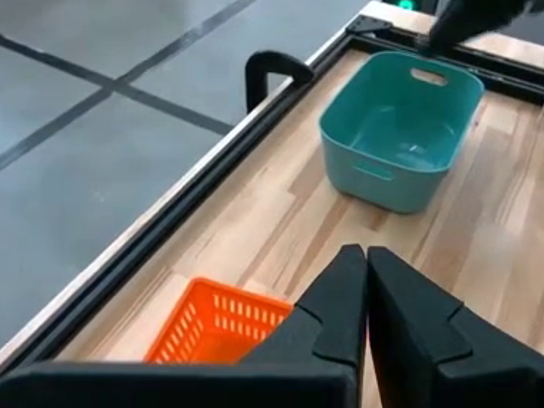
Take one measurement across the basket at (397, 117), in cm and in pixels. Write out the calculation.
Real span ≈ 16.2 cm
Edge pixels: (334, 99), (454, 154)
Span in the image = √((454 - 334)² + (154 - 99)²) = 132 px
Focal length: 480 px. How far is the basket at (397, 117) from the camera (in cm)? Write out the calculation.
Depth = focal length × real span / span in the image = 480 × 16.2 / 132 = 58.9 cm
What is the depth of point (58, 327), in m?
0.402
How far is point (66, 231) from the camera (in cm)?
157.7
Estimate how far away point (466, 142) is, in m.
0.623
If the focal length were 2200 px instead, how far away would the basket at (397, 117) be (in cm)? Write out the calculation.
Depth = focal length × real span / span in the image = 2200 × 16.2 / 132 = 270.0 cm
